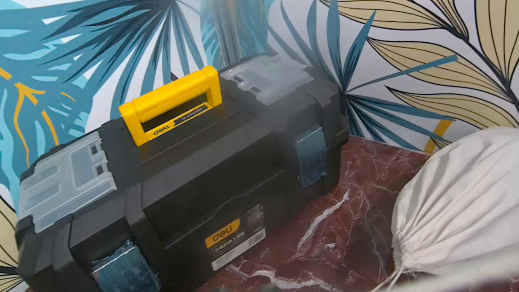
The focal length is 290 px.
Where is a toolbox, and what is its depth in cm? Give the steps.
Position in the image: (166, 193)
Opposite edges: (29, 285), (331, 81)
Span in pixels = sqrt((331 - 29)**2 + (285 - 81)**2) = 364 px
Actual span ~ 39.3 cm
Distance from the camera = focal length * actual span / span in pixels = 290 * 39.3 / 364 = 31.3 cm
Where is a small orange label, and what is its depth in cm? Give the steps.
Position in the image: (230, 229)
Opposite edges: (206, 244), (239, 223)
Span in pixels = sqrt((239 - 206)**2 + (244 - 223)**2) = 39 px
Actual span ~ 4.9 cm
Distance from the camera = focal length * actual span / span in pixels = 290 * 4.9 / 39 = 36.4 cm
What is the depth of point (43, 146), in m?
0.453
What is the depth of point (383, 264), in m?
0.376
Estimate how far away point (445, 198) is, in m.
0.323
